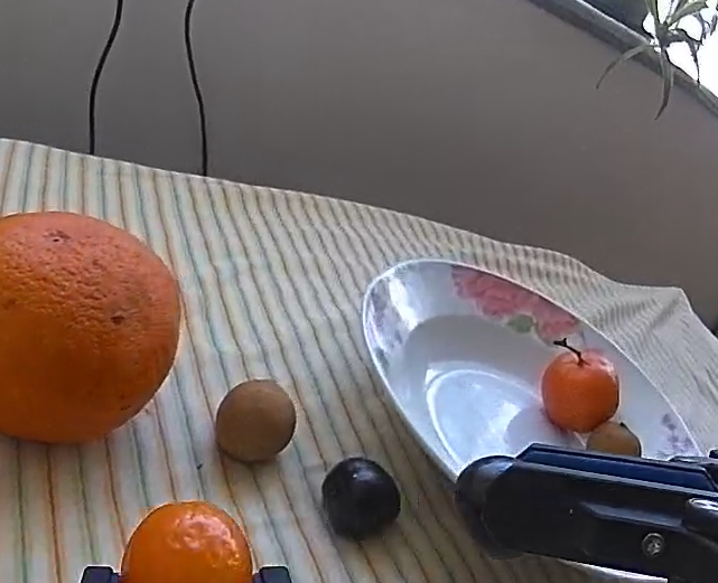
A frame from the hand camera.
- Is it point x=15, y=106 or point x=365, y=179 that's closer to the camera?
- Point x=15, y=106 is closer to the camera.
- Which is the more distant of point x=230, y=318 and point x=177, y=509?
- Point x=230, y=318 is further.
- Camera distance of point x=522, y=312? Round it.
- Looks like 33 cm.
- Is point x=37, y=81 in front of point x=243, y=274, as seen from the camera? Reply YES or NO.
- NO
